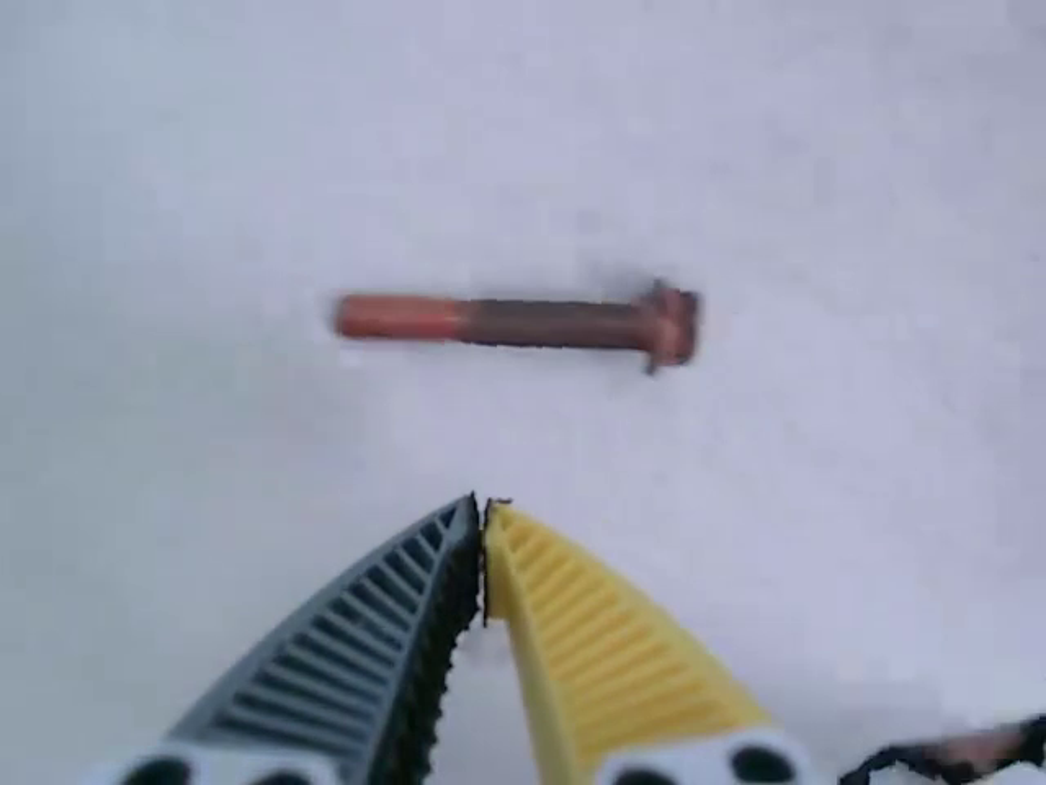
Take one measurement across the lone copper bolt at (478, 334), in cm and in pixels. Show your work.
True size: about 7.7 cm
Edge pixels: (360, 340), (698, 324)
Apparent size = sqrt((698 - 360)^2 + (340 - 324)^2) = 338 px
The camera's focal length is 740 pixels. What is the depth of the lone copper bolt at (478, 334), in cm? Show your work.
Distance = focal length * true size / apparent size = 740 * 7.7 / 338 = 16.9 cm
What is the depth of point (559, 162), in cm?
15.3
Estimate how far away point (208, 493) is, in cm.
18.6
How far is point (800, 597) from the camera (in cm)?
20.7
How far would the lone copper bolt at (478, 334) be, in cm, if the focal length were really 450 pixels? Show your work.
Distance = focal length * true size / apparent size = 450 * 7.7 / 338 = 10.3 cm
